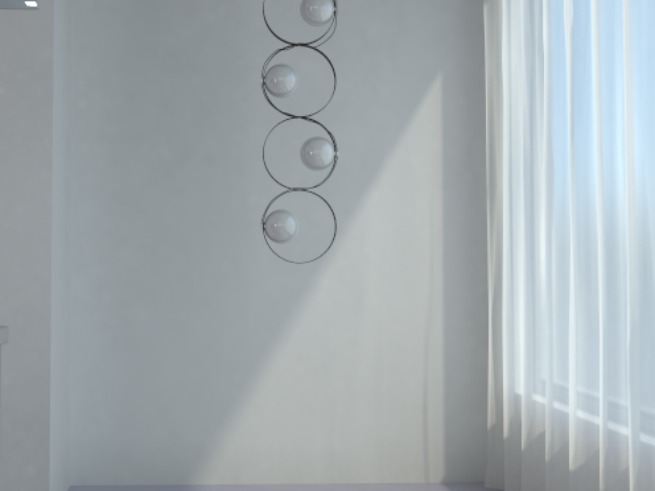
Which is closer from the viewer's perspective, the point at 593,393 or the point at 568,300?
the point at 593,393

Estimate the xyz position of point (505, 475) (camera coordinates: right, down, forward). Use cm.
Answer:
(83, 108, 558)

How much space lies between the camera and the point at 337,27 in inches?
242

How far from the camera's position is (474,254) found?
20.3 ft

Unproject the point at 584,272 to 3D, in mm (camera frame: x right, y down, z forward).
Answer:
(980, 102, 4559)

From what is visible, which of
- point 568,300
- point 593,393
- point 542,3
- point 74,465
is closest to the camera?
point 593,393

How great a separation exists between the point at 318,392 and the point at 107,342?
3.67 feet

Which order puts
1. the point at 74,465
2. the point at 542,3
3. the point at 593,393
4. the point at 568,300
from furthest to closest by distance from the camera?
the point at 74,465, the point at 542,3, the point at 568,300, the point at 593,393

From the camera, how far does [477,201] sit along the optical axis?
6200 millimetres

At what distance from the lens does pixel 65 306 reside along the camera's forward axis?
565 centimetres

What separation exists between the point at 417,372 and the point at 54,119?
2.30m

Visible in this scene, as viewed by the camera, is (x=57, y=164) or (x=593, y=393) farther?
(x=57, y=164)

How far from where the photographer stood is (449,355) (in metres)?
6.17

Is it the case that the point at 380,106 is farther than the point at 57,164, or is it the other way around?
the point at 380,106

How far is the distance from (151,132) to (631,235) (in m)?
2.86

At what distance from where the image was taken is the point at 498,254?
5838 mm

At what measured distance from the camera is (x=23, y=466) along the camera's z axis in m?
5.07

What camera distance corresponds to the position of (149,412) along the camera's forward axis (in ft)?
19.6

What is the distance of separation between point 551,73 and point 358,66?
1.48m

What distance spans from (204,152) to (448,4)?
1512mm

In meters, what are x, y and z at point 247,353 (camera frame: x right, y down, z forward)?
(-0.41, 0.56, 6.05)

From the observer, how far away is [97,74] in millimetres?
5994

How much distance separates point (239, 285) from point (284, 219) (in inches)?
32.0
